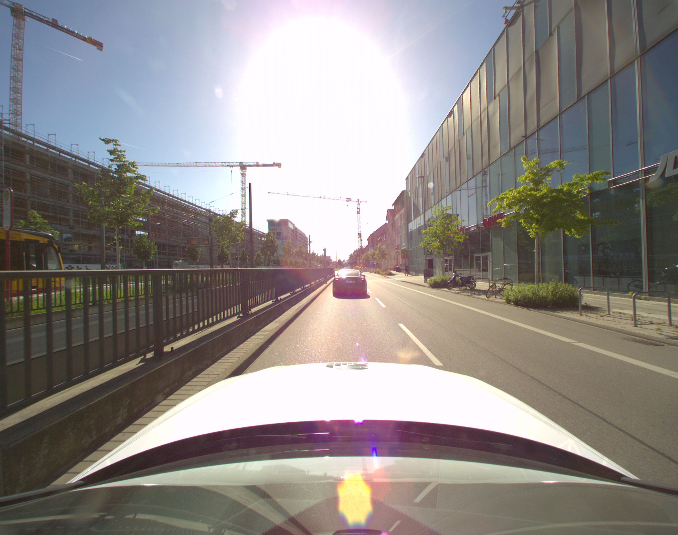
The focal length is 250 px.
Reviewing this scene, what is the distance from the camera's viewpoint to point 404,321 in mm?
7088

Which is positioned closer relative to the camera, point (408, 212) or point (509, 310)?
point (509, 310)

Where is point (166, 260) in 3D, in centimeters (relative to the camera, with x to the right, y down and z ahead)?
(-4280, -131, 6122)

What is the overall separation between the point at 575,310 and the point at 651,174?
19.2 ft

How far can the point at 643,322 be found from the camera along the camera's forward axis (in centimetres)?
666

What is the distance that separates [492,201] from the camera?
11560 mm

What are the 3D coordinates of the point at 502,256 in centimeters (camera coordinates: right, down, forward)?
(1165, -70, 1862)

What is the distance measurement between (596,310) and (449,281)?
900cm

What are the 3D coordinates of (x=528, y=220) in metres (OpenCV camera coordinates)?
(7.40, -1.82, 10.16)

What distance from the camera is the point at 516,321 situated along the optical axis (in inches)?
282

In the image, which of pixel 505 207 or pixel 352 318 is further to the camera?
pixel 505 207

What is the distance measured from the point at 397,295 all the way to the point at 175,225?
74148 mm

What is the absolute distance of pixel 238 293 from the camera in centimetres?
506

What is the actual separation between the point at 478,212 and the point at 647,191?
35.2ft

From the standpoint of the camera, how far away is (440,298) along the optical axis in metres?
12.6

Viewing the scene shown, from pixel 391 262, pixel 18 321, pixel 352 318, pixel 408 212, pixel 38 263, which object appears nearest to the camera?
pixel 18 321

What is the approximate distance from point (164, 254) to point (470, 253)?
75.2 metres

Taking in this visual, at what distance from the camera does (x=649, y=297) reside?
9423 mm

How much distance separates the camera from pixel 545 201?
10787mm

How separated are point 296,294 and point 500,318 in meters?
6.93

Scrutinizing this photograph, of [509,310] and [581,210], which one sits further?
[581,210]

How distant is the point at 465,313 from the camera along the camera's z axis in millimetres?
8424

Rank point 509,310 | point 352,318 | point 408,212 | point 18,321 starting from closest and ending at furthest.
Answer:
point 18,321, point 352,318, point 509,310, point 408,212
